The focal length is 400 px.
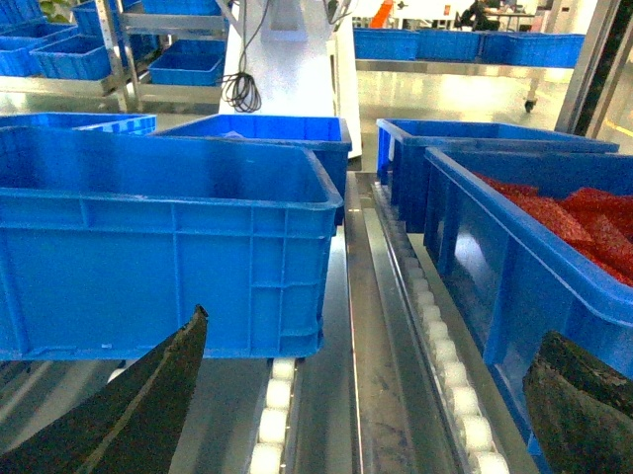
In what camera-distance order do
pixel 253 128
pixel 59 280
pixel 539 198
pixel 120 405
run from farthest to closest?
pixel 253 128 > pixel 539 198 > pixel 59 280 > pixel 120 405

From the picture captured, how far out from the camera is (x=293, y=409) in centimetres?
35.0

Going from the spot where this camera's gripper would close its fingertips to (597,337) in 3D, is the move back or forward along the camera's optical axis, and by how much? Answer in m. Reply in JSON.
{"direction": "forward", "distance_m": 0.133}

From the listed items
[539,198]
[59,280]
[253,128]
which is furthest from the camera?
[253,128]

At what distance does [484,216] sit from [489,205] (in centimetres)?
4.7

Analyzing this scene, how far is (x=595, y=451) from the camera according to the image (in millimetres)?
78

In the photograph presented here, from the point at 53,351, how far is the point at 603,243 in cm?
62.1

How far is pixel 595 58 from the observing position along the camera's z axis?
32.52 inches

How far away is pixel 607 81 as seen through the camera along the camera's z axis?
0.839 metres

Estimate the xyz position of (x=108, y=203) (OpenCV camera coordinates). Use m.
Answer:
(-0.169, -0.033, 0.311)

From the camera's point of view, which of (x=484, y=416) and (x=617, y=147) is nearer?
(x=484, y=416)

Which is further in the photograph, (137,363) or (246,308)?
(246,308)

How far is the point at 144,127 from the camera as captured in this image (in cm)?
104.2

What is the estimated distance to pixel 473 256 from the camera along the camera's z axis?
1.512 ft

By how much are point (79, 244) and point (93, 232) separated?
1.7 centimetres

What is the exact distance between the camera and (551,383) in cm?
9.2

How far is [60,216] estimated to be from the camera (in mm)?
311

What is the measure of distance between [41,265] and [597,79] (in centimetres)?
103.0

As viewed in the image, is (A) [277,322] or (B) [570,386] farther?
(A) [277,322]

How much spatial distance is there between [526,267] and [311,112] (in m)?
1.199

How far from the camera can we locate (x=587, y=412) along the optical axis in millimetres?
80

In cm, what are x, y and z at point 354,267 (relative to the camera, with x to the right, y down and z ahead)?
(4.3, 3.0, 55.7)

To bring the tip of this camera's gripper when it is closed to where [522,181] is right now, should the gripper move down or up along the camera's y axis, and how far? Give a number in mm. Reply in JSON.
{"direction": "up", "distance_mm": 131}

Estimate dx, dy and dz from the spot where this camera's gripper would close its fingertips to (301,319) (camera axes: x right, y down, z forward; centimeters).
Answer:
(-3.1, 4.8, 28.2)

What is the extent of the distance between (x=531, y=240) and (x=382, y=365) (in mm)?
174

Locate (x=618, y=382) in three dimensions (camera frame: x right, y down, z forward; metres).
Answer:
(0.058, 0.027, 0.078)

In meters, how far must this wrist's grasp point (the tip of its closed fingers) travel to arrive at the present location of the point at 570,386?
0.047
